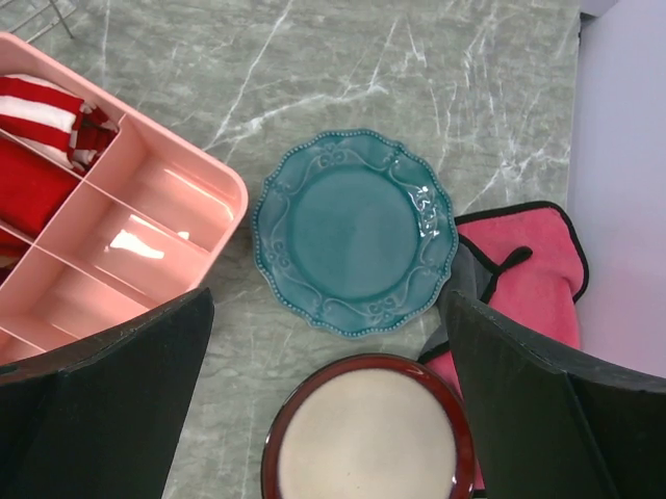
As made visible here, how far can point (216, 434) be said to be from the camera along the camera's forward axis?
36.9 cm

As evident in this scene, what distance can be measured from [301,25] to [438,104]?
17.4 cm

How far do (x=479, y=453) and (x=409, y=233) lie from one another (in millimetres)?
324

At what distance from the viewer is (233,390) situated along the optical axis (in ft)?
1.24

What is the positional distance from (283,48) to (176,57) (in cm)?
10.9

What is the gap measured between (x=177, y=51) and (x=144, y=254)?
0.21 m

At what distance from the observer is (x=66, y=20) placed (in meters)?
0.39

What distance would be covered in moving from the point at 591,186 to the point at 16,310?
0.60m

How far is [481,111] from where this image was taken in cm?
47.5

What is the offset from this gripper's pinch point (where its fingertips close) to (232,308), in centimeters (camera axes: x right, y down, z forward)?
(-9.7, 3.9, 23.7)

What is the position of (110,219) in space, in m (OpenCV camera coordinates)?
(-0.212, -0.025, 0.374)

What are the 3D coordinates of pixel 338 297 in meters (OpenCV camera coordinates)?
(-0.002, 0.050, 0.403)

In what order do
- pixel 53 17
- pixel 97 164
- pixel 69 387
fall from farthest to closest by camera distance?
pixel 53 17
pixel 97 164
pixel 69 387

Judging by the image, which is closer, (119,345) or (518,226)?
(119,345)

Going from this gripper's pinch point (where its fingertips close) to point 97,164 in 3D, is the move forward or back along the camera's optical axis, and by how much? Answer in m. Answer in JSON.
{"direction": "forward", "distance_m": 0.165}

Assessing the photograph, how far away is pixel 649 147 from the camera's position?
42.4 cm

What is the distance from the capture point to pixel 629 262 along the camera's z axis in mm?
420

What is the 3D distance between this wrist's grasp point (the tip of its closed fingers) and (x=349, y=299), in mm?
257

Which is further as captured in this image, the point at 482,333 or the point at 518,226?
the point at 518,226

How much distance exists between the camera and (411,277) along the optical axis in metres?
0.42

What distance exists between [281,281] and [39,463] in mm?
326

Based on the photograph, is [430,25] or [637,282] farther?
[430,25]

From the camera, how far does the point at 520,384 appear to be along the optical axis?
0.283 ft

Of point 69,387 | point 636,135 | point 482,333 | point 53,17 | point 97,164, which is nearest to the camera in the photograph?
point 69,387

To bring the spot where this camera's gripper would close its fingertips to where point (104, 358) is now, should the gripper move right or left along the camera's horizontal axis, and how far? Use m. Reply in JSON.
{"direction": "left", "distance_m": 0.044}

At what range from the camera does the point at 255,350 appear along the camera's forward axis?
1.266ft

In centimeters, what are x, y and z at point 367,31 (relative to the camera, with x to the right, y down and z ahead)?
(3.0, -24.2, 45.7)
